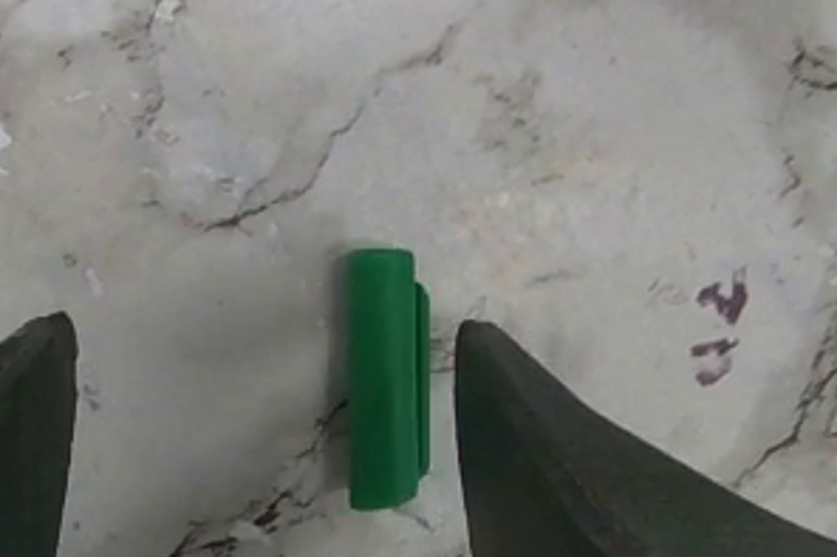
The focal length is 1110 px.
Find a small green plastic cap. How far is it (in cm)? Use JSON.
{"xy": [391, 306], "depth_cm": 17.9}
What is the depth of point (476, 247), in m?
0.191
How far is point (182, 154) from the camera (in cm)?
17.9
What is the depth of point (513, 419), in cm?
10.8
